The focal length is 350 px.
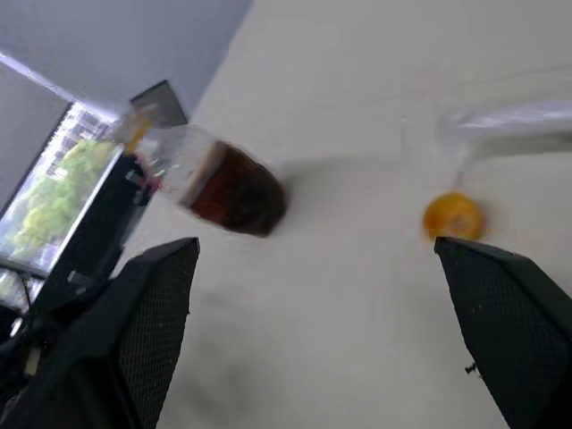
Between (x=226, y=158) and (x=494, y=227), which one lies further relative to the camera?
(x=226, y=158)

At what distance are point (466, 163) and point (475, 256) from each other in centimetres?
15.4

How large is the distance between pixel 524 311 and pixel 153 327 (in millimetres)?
72

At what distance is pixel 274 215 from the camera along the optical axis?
31.7 cm

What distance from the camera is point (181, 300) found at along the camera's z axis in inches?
3.42

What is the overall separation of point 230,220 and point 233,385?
0.425 feet

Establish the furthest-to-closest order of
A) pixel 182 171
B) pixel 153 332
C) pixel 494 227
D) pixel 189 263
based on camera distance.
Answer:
pixel 182 171 → pixel 494 227 → pixel 189 263 → pixel 153 332

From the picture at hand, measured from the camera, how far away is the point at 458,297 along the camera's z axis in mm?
91

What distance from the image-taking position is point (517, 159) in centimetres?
19.3

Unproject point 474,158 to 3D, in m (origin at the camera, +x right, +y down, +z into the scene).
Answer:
(0.115, -0.036, 0.212)

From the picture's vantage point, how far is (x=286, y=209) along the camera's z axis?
32.8cm

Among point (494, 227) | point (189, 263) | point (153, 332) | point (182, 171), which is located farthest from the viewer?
point (182, 171)

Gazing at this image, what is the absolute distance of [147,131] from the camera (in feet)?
0.826

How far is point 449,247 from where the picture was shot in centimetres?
9.6

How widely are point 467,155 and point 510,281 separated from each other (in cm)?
16.9

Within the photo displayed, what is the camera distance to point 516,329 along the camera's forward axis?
0.068 metres

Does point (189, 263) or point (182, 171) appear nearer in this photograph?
point (189, 263)

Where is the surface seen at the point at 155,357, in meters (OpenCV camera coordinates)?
(-0.026, 0.028, 0.070)

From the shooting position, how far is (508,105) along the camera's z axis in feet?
0.690

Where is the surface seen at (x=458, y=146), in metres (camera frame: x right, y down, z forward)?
(0.110, -0.045, 0.223)

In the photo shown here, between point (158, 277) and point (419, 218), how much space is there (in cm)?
18.5

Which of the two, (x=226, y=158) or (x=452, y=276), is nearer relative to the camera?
(x=452, y=276)
